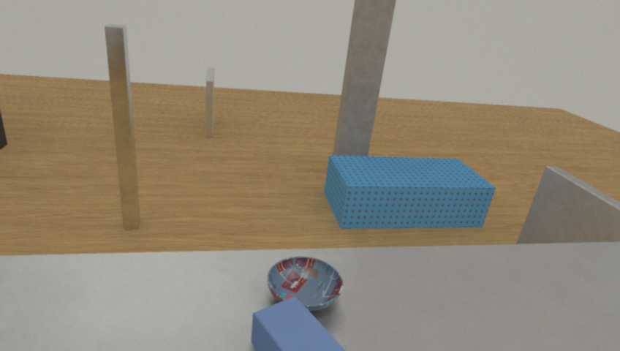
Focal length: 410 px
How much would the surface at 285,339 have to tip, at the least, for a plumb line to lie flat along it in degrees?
90°
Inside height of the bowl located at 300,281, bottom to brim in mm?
21 mm
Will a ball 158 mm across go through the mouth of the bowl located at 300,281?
nope
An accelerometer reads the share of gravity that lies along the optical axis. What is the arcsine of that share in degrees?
25°
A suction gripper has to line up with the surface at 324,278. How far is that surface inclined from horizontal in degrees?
39°
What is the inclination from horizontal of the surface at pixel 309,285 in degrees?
0°
